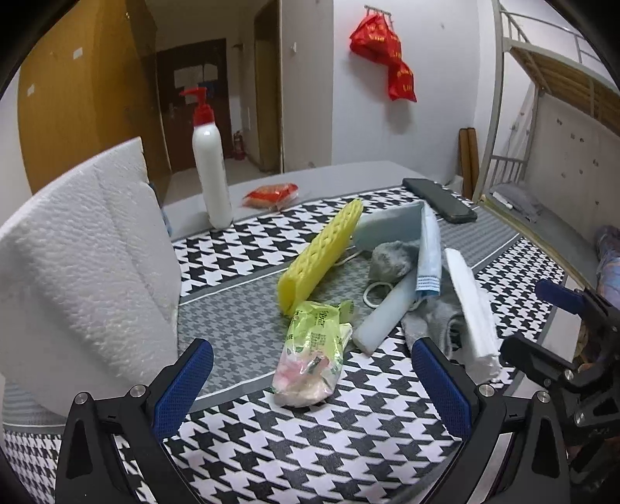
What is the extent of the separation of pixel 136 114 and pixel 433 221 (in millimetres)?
2359

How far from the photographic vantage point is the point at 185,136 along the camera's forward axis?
277.4 cm

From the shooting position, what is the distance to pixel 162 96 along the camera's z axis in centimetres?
220.1

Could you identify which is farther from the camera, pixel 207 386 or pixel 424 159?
pixel 424 159

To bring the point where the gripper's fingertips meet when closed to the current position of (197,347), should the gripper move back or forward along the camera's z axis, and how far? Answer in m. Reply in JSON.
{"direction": "back", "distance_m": 0.036}

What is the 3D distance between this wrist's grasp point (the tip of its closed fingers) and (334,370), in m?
0.033

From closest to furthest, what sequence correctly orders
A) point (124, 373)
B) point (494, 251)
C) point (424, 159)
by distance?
point (124, 373), point (494, 251), point (424, 159)

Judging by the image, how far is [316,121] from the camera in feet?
4.243

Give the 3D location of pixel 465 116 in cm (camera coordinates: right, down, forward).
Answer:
(139.3, -138.6, 148.3)

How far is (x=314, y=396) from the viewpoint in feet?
0.443

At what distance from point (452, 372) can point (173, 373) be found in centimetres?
10.8

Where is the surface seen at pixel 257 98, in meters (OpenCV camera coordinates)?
(-0.591, -1.878, 2.071)

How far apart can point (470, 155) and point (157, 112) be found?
3.761 meters

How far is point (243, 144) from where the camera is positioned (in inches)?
123.14

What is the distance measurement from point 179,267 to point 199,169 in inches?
4.89

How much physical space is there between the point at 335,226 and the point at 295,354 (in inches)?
4.08

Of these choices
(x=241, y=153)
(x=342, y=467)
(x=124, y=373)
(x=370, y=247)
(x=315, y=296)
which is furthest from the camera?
(x=241, y=153)

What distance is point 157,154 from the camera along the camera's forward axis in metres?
2.162

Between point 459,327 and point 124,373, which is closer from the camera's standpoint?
point 124,373

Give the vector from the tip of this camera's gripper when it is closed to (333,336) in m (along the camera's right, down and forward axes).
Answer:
(0.015, 0.011, 0.029)

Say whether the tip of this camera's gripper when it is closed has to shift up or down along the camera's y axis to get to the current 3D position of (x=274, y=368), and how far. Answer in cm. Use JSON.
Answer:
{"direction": "down", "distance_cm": 4.0}

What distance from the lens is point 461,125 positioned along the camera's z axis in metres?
1.534

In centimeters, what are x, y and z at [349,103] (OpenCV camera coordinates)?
(21.5, -94.5, 110.3)

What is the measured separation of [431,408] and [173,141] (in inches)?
154.41

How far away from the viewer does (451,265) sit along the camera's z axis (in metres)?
0.185

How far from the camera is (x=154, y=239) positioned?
0.174 meters

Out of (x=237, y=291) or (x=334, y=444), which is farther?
(x=237, y=291)
